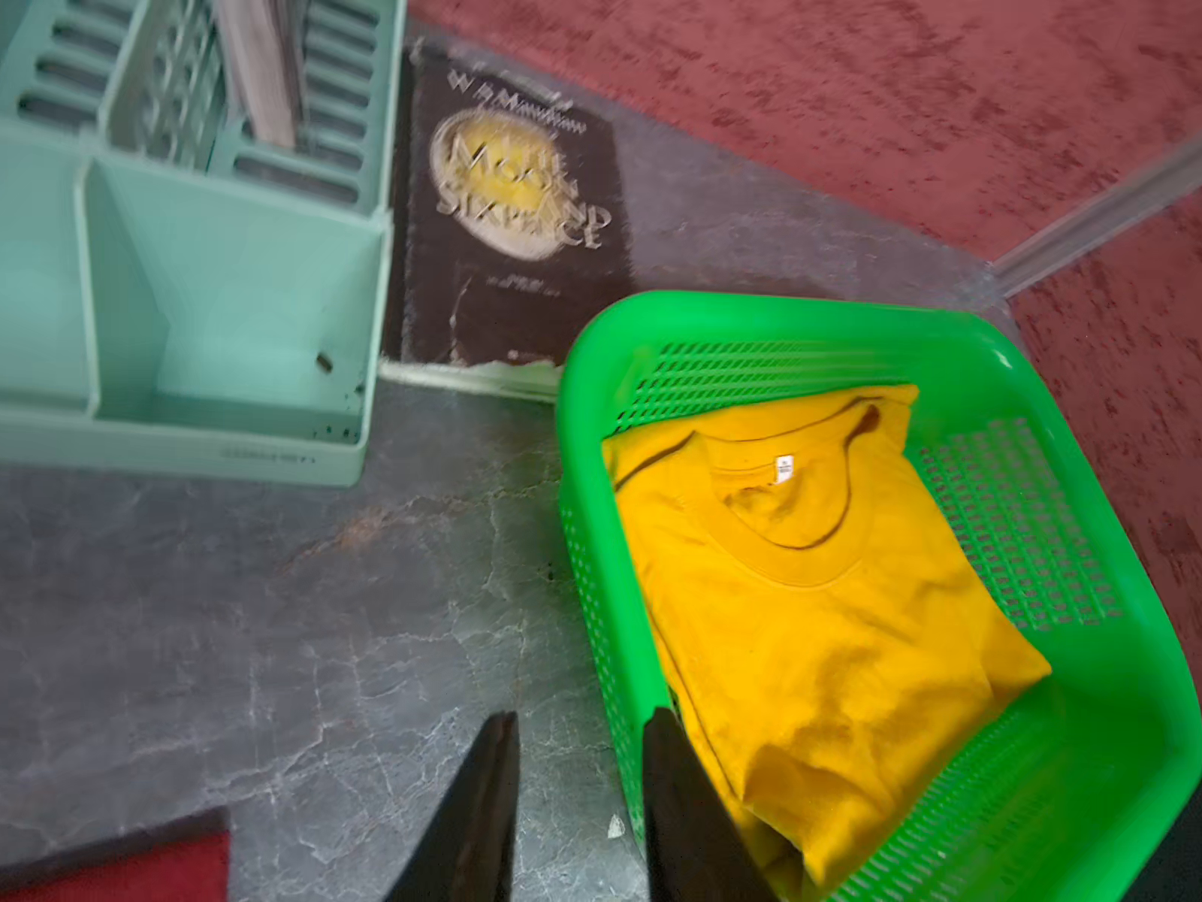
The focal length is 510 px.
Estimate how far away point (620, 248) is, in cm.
33.4
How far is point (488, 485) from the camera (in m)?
0.26
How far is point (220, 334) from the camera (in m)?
0.23
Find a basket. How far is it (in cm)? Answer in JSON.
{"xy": [1048, 812], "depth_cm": 24.0}
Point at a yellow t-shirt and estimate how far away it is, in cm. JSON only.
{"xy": [843, 652], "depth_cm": 29.5}
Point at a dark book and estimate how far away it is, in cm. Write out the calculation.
Position in the image: (517, 239)
Edge pixels: (405, 214), (627, 232)
Size in the image = √((627 − 405)² + (232 − 214)²) = 223 px
Actual size ≈ 14.2 cm
Depth = focal length × actual size / size in the image = 510 × 14.2 / 223 = 32.5 cm
